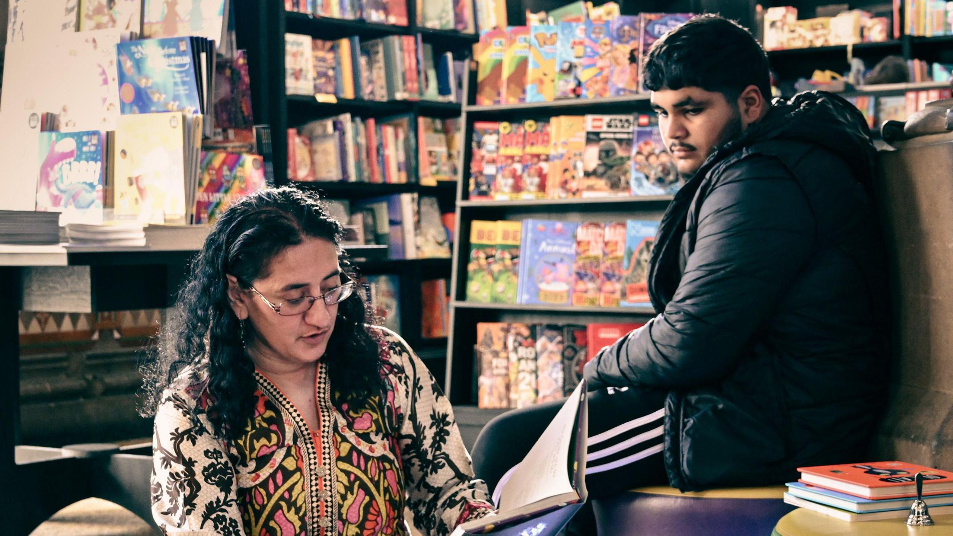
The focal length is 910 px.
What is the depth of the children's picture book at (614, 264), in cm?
342.2
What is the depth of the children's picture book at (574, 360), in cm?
354.3
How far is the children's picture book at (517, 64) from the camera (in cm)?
365.0
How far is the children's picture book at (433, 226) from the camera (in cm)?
466.8
